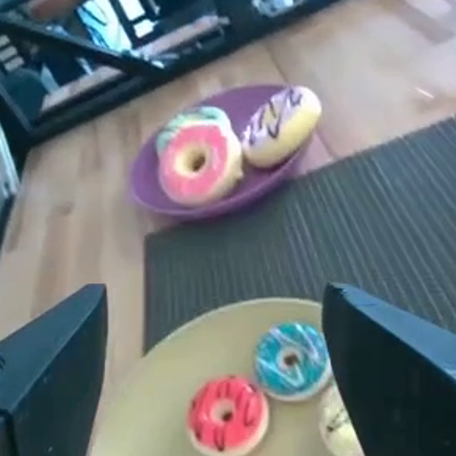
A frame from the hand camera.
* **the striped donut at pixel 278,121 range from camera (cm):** 43.8
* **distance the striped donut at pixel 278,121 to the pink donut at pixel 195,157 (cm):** 8.5
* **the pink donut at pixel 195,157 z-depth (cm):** 47.9
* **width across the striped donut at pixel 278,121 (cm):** 8.1
